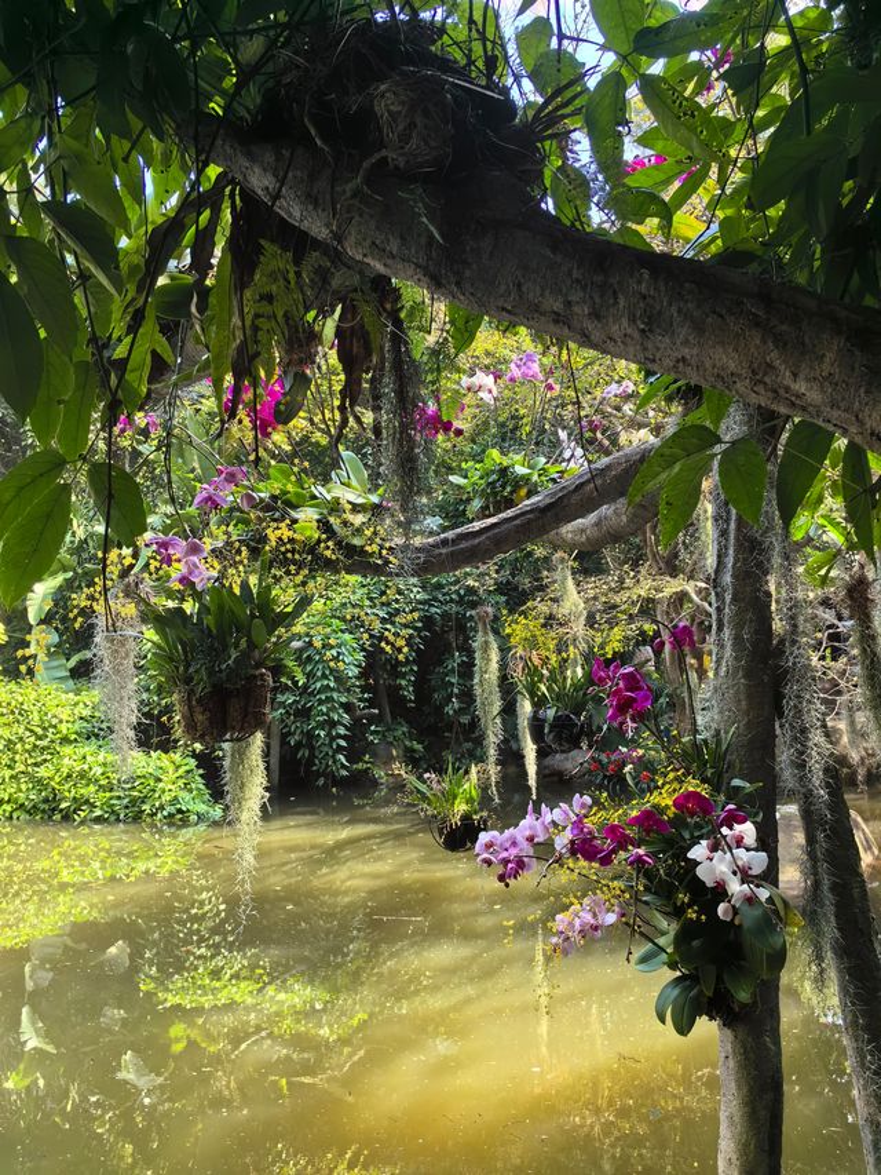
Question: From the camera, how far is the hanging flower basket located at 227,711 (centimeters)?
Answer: 382.7

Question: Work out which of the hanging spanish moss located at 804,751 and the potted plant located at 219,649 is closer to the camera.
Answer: hanging spanish moss

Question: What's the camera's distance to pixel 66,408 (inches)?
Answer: 68.8

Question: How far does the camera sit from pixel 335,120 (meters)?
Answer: 1.816

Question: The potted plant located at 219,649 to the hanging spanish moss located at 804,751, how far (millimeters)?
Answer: 1915

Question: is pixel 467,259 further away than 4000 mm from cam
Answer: no

